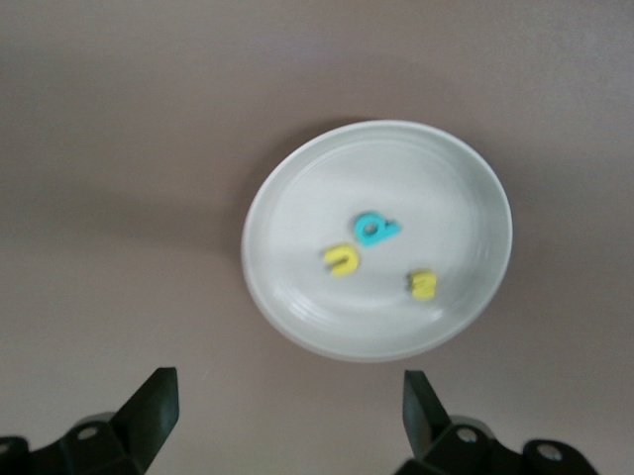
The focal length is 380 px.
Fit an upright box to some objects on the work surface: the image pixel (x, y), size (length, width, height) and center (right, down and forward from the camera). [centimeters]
- white plate: [408, 293]; [19.4, 19.3, 2.4]; [4.5, 1.1, 29.8] cm

